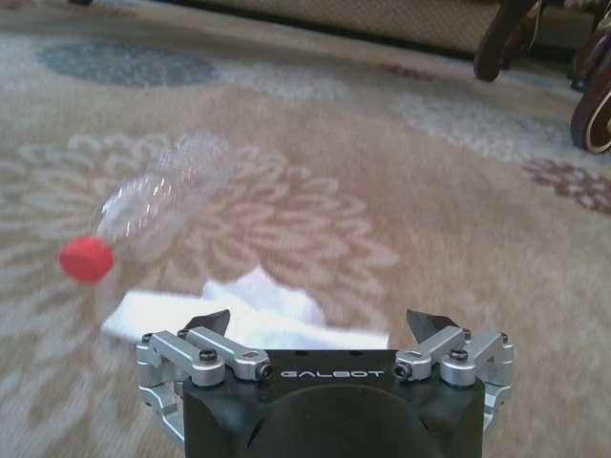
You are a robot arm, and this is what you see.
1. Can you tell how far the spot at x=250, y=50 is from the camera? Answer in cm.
About 114.5 cm from the camera.
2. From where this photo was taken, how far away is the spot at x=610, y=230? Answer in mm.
Roughly 510 mm.
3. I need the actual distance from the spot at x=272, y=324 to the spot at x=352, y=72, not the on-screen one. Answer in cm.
approx 102.3 cm
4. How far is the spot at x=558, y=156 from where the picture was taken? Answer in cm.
Estimated at 75.4 cm.
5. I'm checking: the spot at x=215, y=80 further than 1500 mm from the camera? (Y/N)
N
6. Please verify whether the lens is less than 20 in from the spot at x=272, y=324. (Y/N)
Y
